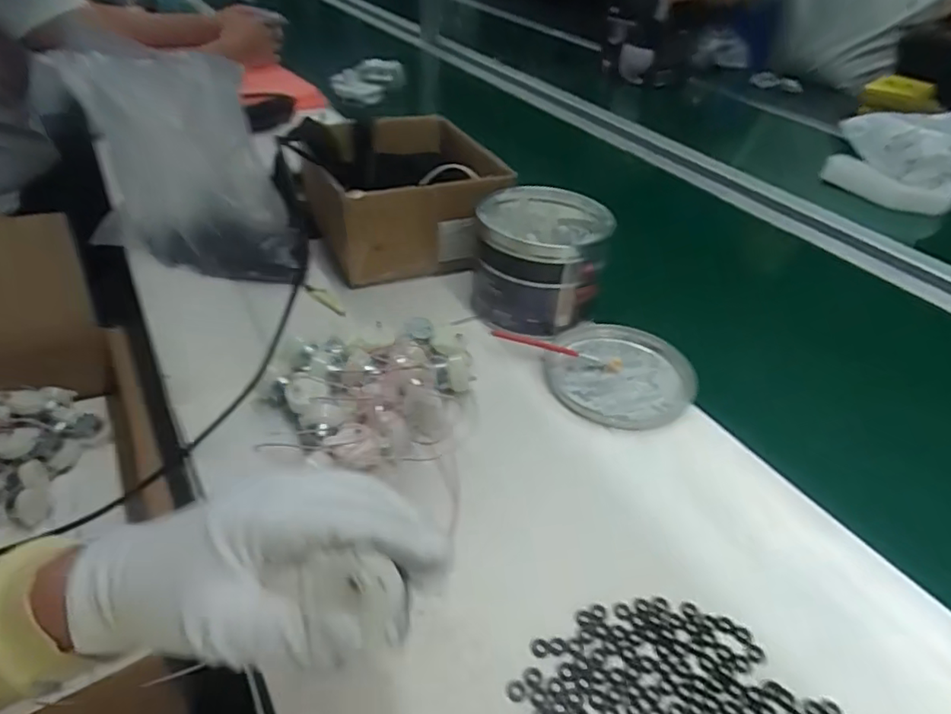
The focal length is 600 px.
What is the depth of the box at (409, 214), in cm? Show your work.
Endpoints: (302, 179), (516, 179)
Physical span ≈ 24.8 cm
Span in the image = 516 − 302 = 214 px
Distance = focal length × physical span / span in the image = 600 × 24.8 / 214 = 69.5 cm
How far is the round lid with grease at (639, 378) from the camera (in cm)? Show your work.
Endpoints: (543, 354), (687, 408)
Physical span ≈ 14.1 cm
Span in the image = √((687 − 543)² + (408 − 354)²) = 154 px
Distance = focal length × physical span / span in the image = 600 × 14.1 / 154 = 54.9 cm
